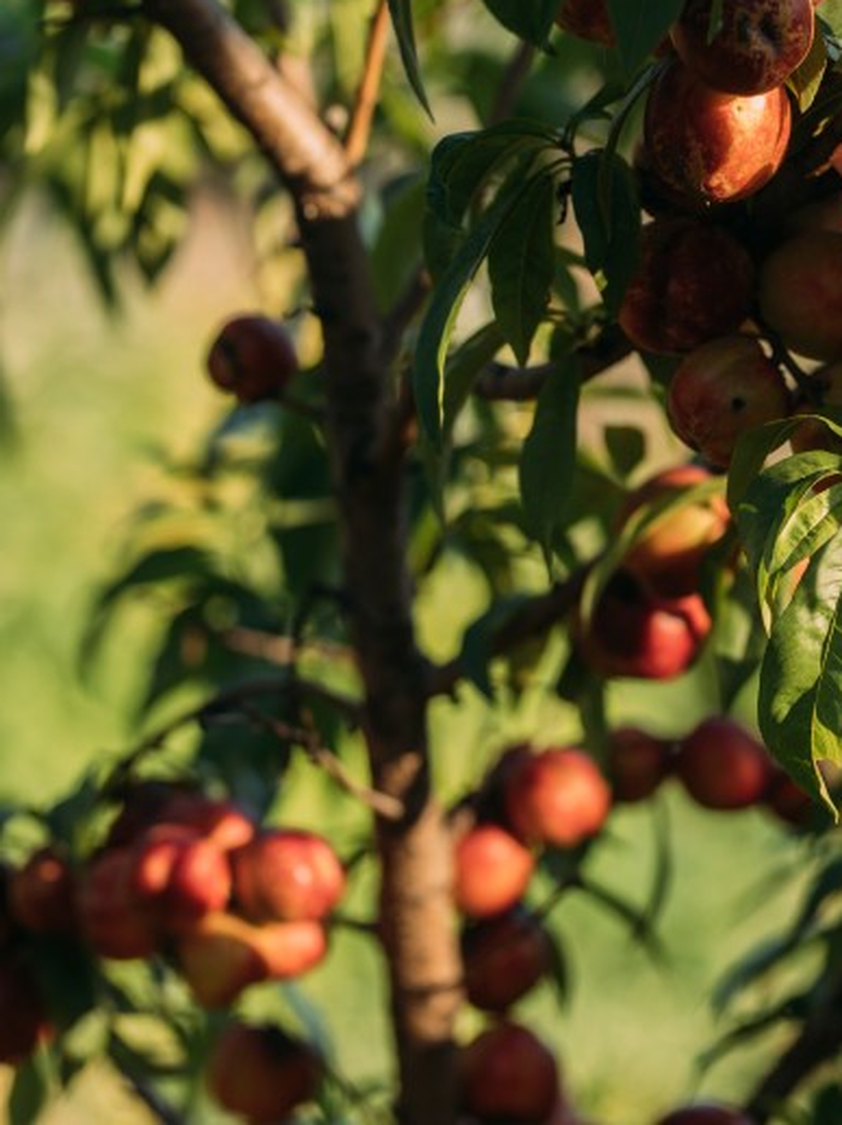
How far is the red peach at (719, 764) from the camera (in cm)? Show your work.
Edges: (675, 769), (774, 769)
True size ≈ 4.5 cm
Apparent size = 774 − 675 = 99 px
Focal length ≈ 4660 px
Depth = focal length × true size / apparent size = 4660 × 4.5 / 99 = 211.8 cm
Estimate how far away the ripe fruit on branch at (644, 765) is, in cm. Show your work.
Edges: (630, 726), (630, 804)
True size ≈ 3.6 cm
Apparent size = 804 − 726 = 78 px
Depth = focal length × true size / apparent size = 4660 × 3.6 / 78 = 215.1 cm
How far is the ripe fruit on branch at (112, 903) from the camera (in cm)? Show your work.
Edges: (103, 851), (134, 959)
True size ≈ 4.8 cm
Apparent size = √((134 − 103)² + (959 − 851)²) = 112 px
Depth = focal length × true size / apparent size = 4660 × 4.8 / 112 = 199.7 cm
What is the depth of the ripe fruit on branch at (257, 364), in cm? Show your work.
Edges: (205, 359), (298, 359)
True size ≈ 3.9 cm
Apparent size = 298 − 205 = 93 px
Depth = focal length × true size / apparent size = 4660 × 3.9 / 93 = 195.4 cm
